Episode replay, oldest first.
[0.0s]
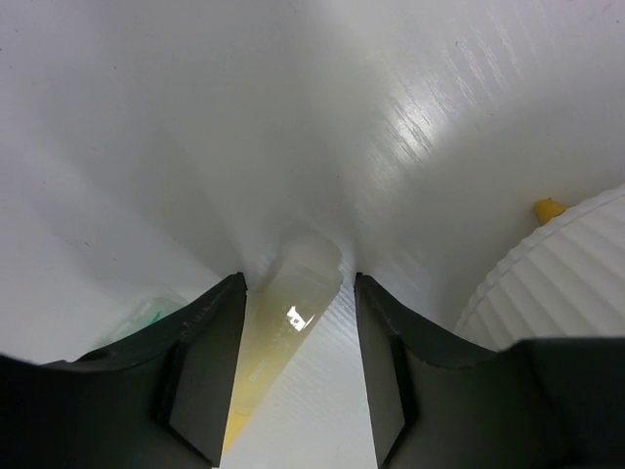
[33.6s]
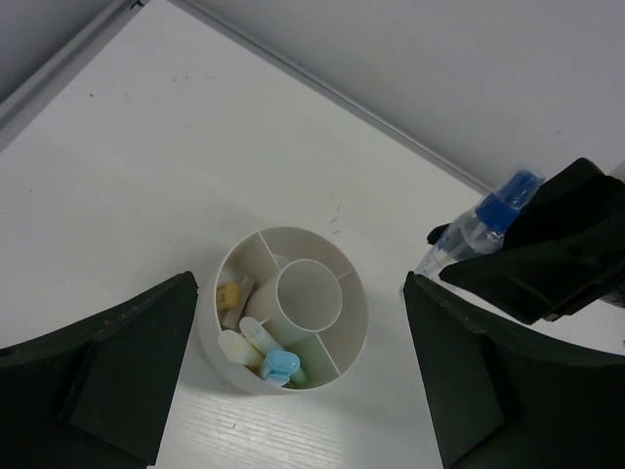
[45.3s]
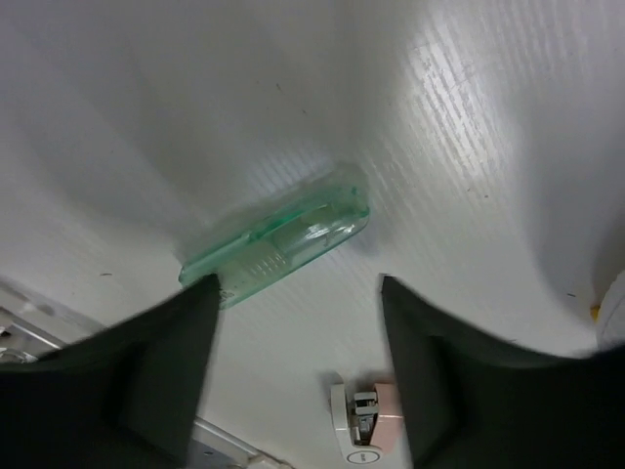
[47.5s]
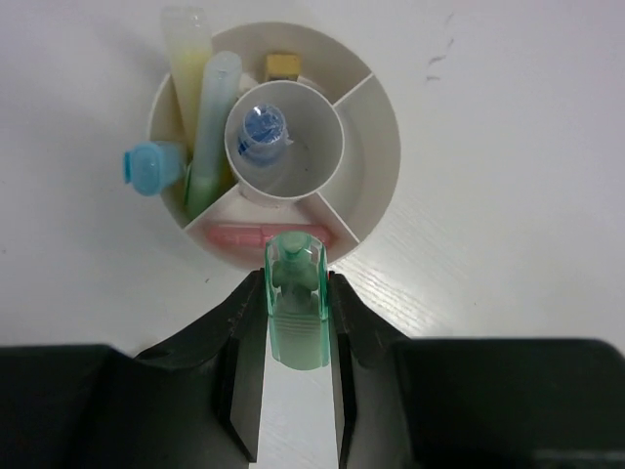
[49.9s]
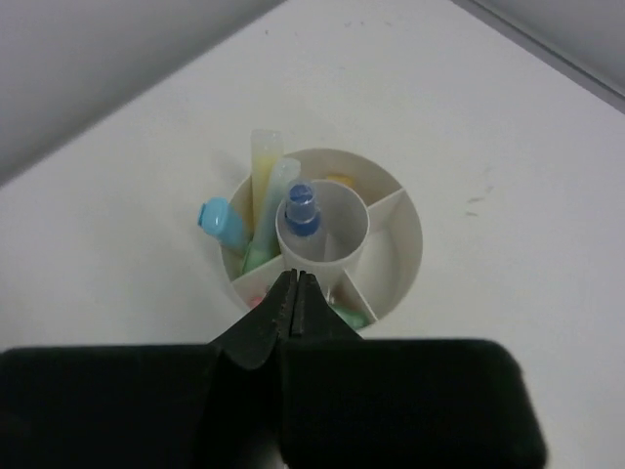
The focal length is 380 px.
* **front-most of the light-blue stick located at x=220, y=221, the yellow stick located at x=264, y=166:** The light-blue stick.
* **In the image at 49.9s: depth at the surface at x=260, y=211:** 0.283 m.
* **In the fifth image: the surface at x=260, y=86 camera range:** 0.447 m.
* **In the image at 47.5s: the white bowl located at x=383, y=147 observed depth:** 0.253 m.
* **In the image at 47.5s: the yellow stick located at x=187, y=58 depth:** 0.191 m.
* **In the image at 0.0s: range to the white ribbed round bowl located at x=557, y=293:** 0.099 m.
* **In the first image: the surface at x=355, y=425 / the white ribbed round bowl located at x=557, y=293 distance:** 0.124 m.
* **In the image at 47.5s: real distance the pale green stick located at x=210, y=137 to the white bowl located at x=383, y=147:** 0.111 m.
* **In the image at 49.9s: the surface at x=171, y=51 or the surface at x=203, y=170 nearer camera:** The surface at x=203, y=170.
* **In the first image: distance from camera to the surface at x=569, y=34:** 0.111 m.
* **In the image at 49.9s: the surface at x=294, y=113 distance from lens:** 0.434 m.
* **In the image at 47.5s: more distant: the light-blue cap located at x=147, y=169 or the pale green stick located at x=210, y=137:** The pale green stick.
